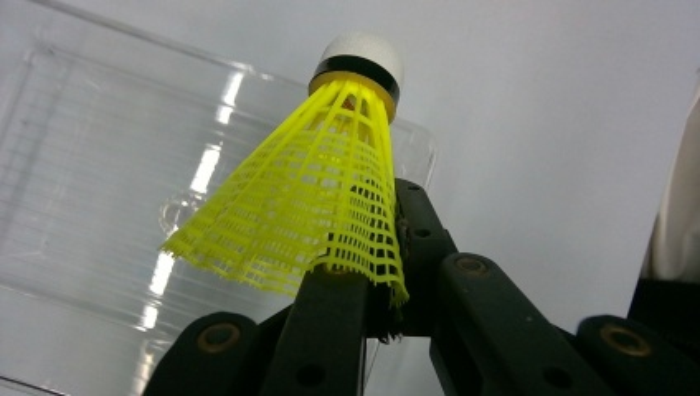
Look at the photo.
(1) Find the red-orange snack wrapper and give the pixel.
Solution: I can't tell, because I don't see any red-orange snack wrapper.
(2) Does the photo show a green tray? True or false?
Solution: false
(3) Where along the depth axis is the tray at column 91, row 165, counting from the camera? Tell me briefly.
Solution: About 22.5 cm from the camera.
